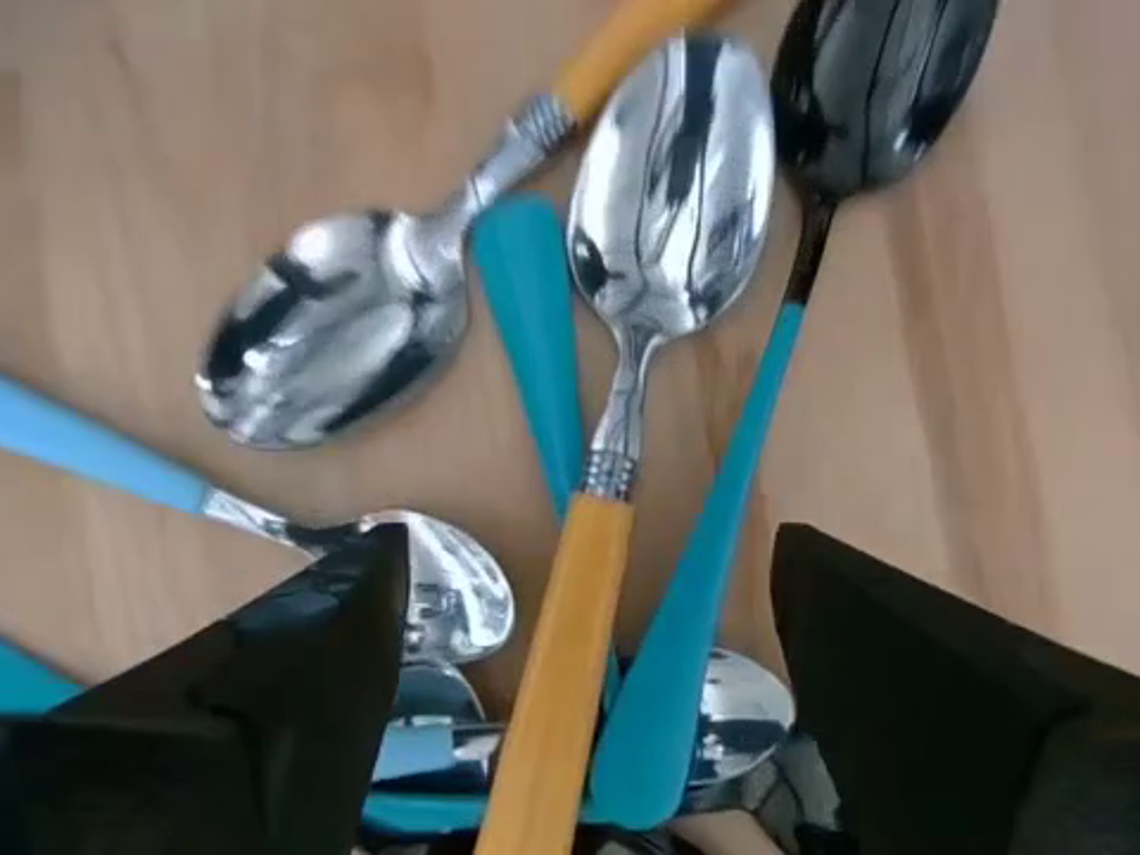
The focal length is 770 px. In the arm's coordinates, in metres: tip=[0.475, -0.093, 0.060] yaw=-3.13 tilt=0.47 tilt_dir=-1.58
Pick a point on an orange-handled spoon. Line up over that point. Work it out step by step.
Orange-handled spoon: pixel (613, 452)
Going straight down, the gripper lands at: (569, 556)
Offset right in the picture: about 0.009 m
Offset up in the picture: about 0.021 m
Picture right, in the arm's axes = (cos(yaw), sin(yaw)) = (cos(-3.13), sin(-3.13)) = (-1.000, -0.012)
Picture up, in the arm's axes = (-sin(yaw), cos(yaw)) = (0.012, -1.000)
Move = offset right * picture right + offset up * picture up = 0.009 * (-1.000, -0.012) + 0.021 * (0.012, -1.000) = (-0.009, -0.021) m
Target = tip + move = (0.475, -0.093) + (-0.009, -0.021) = (0.466, -0.114) m
Distance to move = sqrt((-0.009)^2 + (-0.021)^2) = 0.023 m
Lined up to begin with (within 0.02 m)? 0.023 >= 0.02, so no
